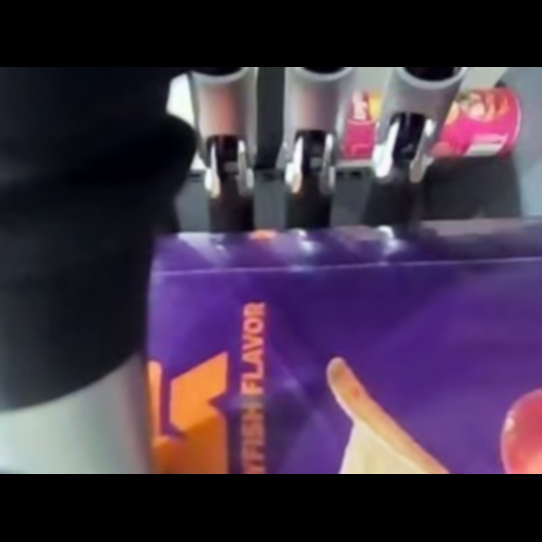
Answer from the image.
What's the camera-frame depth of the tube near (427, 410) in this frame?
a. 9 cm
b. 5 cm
a
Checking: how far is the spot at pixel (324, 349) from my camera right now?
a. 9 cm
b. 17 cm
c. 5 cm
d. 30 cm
a
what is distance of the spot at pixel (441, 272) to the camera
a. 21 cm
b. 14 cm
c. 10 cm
c
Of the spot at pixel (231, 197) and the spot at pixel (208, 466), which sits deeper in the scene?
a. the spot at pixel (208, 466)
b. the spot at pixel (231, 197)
b
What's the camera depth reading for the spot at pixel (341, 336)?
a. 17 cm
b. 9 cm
b
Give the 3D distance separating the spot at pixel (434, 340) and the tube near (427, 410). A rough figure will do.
1 cm
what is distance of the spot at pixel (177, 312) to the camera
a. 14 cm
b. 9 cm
b
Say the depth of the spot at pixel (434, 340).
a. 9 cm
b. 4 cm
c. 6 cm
a
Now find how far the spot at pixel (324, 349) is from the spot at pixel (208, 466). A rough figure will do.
3 cm
